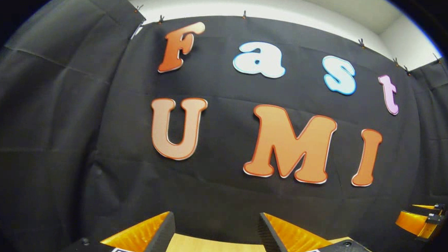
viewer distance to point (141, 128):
815 millimeters
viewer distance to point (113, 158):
750 millimeters
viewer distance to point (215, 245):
609 millimeters
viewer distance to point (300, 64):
688 millimeters
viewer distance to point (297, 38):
720 millimeters
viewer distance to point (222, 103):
718 millimeters
